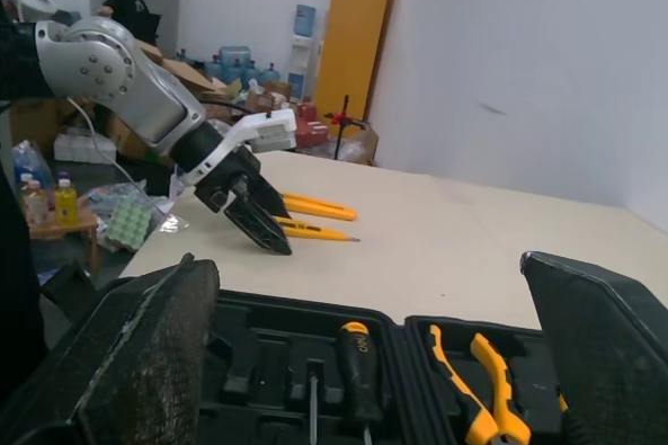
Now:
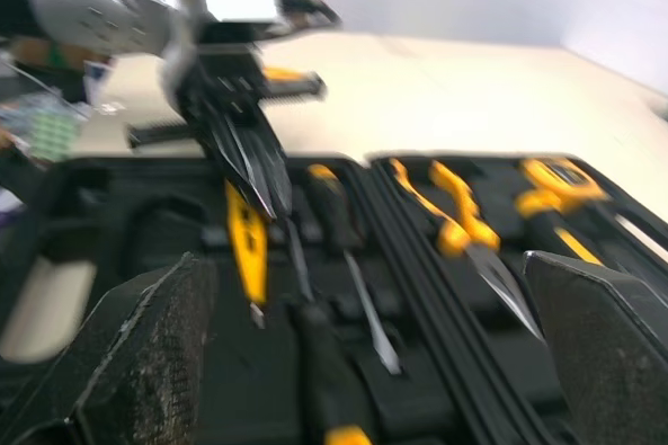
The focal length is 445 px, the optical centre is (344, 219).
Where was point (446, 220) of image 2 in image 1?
[476, 405]
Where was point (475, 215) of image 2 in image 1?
[509, 402]
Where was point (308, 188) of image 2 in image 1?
[338, 345]
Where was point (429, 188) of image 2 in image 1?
[465, 362]
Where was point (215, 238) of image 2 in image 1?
[236, 386]
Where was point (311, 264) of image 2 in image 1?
[325, 434]
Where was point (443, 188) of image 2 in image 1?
[480, 364]
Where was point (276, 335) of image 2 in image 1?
out of view
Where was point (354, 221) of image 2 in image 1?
[378, 389]
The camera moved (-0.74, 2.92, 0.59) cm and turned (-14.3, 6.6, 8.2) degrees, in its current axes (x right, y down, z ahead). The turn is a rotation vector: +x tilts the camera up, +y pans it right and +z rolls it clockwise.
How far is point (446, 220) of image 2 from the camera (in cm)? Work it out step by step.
Same point in image 1: (476, 405)
Lens distortion: small
Corrected for the turn = (476, 405) rotated by (14.3, -6.6, -8.2) degrees = (431, 267)
Disparity in y = 267 - 220 = 47 px
Pixels from centre = 267 - 219 = 48 px
Depth = (focal length * move down - pixels from centre * move ahead) / disparity = (445 * 2.92 - 48 * 0.59) / 47 = (1299.4 - 28.32) / 47 = 1271.08 / 47 = 27.0 cm
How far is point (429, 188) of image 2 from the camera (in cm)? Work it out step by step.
Same point in image 1: (465, 362)
Lens distortion: small
Corrected for the turn = (465, 362) rotated by (14.3, -6.6, -8.2) degrees = (418, 231)
Disparity in y = 231 - 188 = 43 px
Pixels from centre = 231 - 219 = 12 px
Depth = (focal length * move down - pixels from centre * move ahead) / disparity = (445 * 2.92 - 12 * 0.59) / 43 = (1299.4 - 7.08) / 43 = 1292.32 / 43 = 30.1 cm
